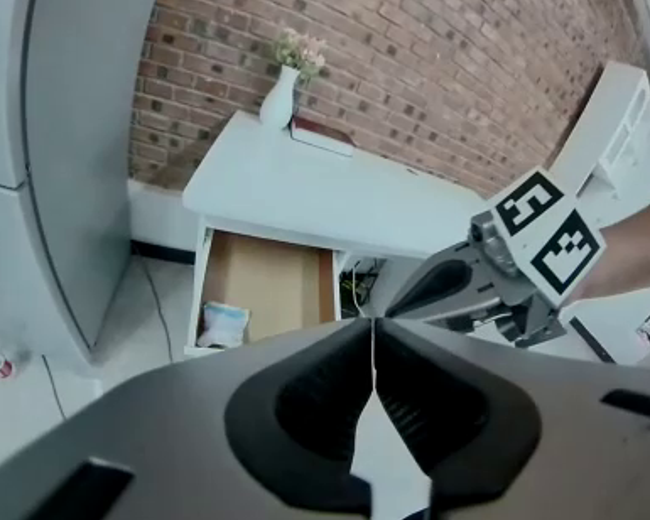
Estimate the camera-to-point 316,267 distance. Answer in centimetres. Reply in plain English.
Measured from the camera, point 316,267 is 73.7 cm away.
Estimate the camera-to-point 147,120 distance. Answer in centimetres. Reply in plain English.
Measured from the camera, point 147,120 is 81.1 cm away.
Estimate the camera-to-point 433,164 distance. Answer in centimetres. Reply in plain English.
Measured from the camera, point 433,164 is 116.3 cm away.
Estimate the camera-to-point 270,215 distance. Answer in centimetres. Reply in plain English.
Measured from the camera, point 270,215 is 46.9 cm away.
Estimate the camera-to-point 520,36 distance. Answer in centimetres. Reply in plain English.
Measured from the camera, point 520,36 is 67.8 cm away.
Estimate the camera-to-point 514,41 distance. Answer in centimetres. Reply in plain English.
Measured from the camera, point 514,41 is 70.1 cm away.
